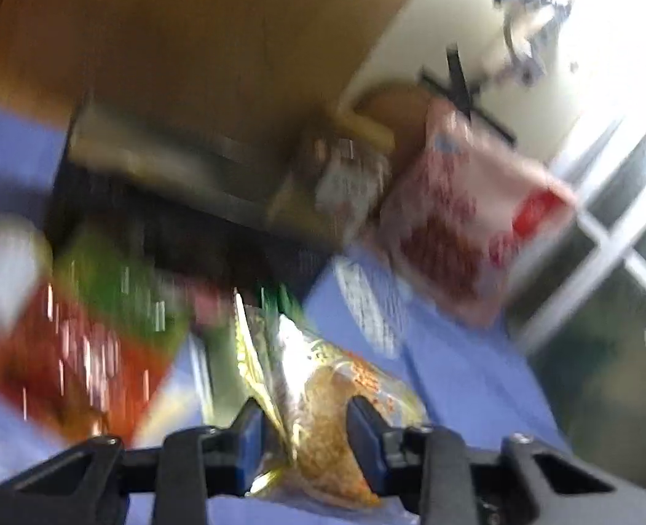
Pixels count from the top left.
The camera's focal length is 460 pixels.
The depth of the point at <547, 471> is 3.2in.
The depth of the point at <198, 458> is 3.2in.
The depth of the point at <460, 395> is 16.5in.
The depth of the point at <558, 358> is 25.0in.
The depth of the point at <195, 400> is 9.7in.
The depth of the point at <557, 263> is 27.8in.
